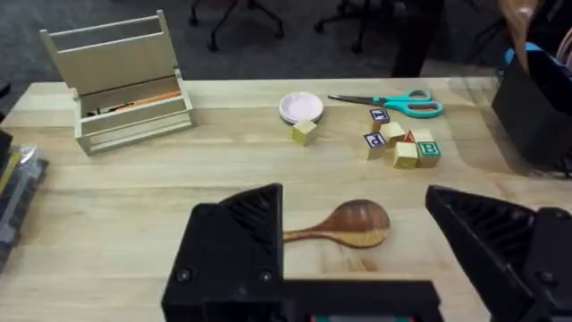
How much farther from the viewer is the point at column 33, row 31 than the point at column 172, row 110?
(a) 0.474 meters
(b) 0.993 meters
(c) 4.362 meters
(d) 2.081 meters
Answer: (d) 2.081 meters
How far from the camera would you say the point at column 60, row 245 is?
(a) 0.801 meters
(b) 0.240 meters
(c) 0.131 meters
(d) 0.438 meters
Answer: (d) 0.438 meters
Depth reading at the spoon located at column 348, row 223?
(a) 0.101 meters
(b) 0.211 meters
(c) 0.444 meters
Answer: (c) 0.444 meters
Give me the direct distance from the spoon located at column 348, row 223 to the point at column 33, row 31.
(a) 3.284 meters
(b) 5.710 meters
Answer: (a) 3.284 meters
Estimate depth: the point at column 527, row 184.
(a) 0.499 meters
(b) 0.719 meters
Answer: (a) 0.499 meters
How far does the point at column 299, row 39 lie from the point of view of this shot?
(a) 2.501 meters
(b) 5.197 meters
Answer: (a) 2.501 meters
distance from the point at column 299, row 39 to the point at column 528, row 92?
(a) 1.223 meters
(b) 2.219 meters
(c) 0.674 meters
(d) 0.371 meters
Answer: (b) 2.219 meters
